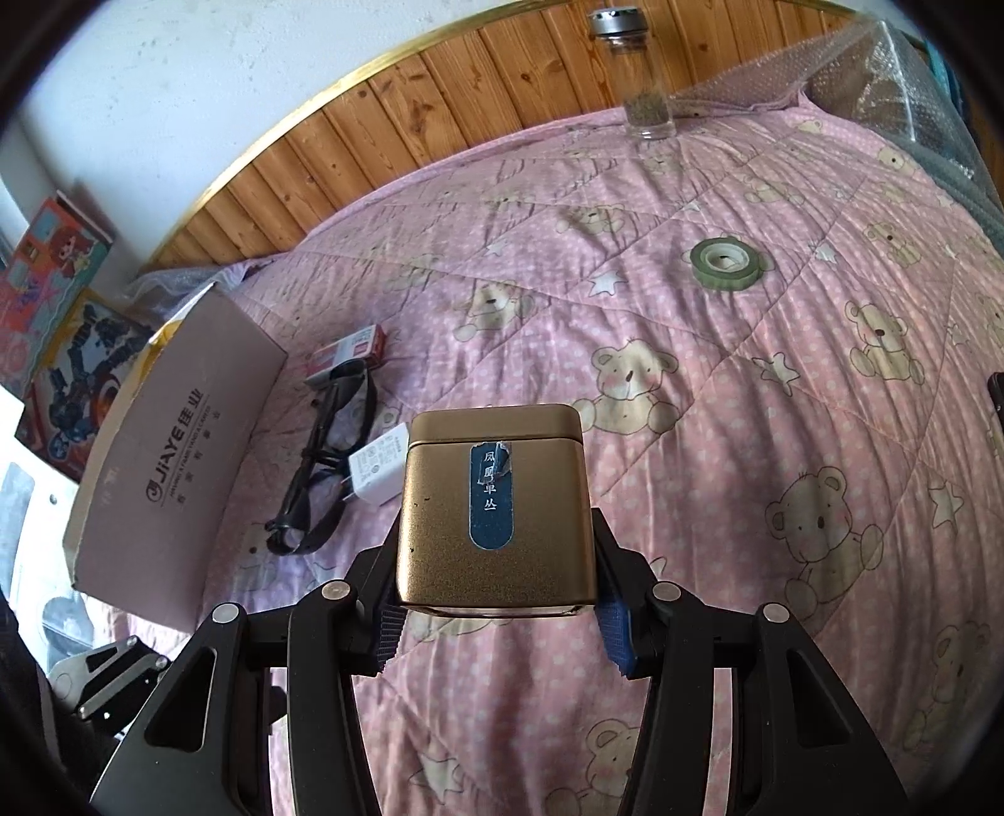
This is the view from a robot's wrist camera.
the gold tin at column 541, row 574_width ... 0.044 m
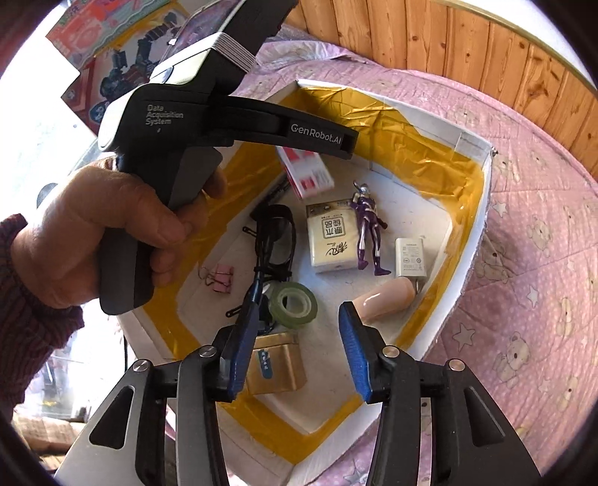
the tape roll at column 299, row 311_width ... 0.048 m
